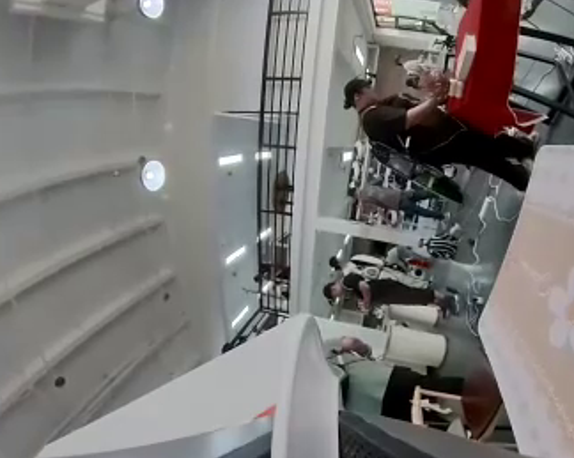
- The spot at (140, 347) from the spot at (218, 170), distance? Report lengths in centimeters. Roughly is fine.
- 490 cm
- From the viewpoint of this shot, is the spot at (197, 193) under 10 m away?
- Yes
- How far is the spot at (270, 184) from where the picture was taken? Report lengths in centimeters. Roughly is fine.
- 588 cm
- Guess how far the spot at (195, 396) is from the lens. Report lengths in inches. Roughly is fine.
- 97 in
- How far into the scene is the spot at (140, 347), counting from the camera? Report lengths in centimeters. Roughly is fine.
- 608 cm
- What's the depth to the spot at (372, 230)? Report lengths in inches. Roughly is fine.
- 188 in
